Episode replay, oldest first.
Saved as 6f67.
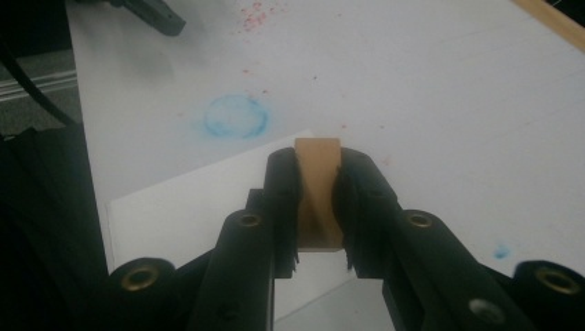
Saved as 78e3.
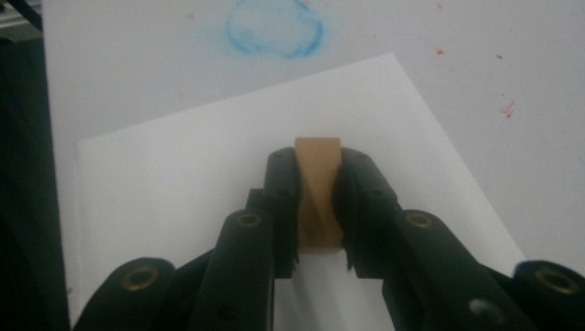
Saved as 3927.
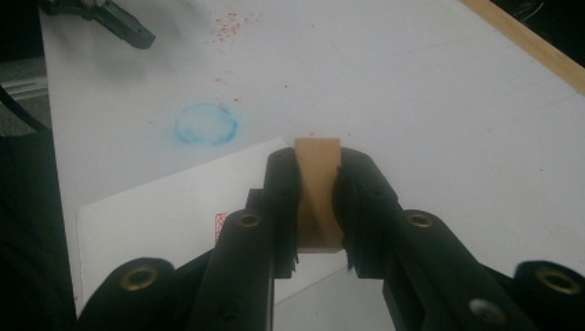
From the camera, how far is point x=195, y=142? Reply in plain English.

Point x=195, y=142 is at a depth of 9.0 inches.

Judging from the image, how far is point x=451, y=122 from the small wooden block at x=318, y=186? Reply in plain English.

The actual distance between point x=451, y=122 and the small wooden block at x=318, y=186 is close to 9.1 inches.

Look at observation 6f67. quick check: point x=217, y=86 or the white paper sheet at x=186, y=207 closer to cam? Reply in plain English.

Of point x=217, y=86 and the white paper sheet at x=186, y=207, the shallower in depth is the white paper sheet at x=186, y=207.

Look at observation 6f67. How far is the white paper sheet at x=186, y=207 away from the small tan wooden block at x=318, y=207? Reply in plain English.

Measured in 3D, the distance from the white paper sheet at x=186, y=207 to the small tan wooden block at x=318, y=207 is 4.7 inches.

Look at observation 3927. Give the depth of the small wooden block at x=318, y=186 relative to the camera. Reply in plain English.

From where the picture was taken, the small wooden block at x=318, y=186 is about 3.9 inches away.

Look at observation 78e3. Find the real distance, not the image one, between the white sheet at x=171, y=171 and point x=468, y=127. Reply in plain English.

The distance from the white sheet at x=171, y=171 to point x=468, y=127 is 5.2 inches.

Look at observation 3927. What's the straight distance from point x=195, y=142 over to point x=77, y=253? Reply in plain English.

The direct distance between point x=195, y=142 and point x=77, y=253 works out to 4.0 inches.

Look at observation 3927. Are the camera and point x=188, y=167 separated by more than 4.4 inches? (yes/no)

Yes.

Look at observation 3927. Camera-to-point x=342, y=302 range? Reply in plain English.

The depth of point x=342, y=302 is 7.1 inches.

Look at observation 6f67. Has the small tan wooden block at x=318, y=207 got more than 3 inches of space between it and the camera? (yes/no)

Yes.

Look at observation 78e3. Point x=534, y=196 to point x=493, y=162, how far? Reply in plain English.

From point x=534, y=196 to point x=493, y=162 it is 0.8 inches.

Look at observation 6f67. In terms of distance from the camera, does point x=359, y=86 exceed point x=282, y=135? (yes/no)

Yes.

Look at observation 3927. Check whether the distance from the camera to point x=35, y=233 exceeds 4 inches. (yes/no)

Yes.

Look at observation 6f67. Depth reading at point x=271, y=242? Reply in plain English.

The camera is separated from point x=271, y=242 by 2.6 inches.

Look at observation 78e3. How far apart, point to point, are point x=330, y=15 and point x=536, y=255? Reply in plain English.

Going straight from point x=330, y=15 to point x=536, y=255 covers 5.6 inches.

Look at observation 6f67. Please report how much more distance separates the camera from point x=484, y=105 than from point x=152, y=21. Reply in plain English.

The extra depth of point x=484, y=105 over point x=152, y=21 is 1.8 inches.

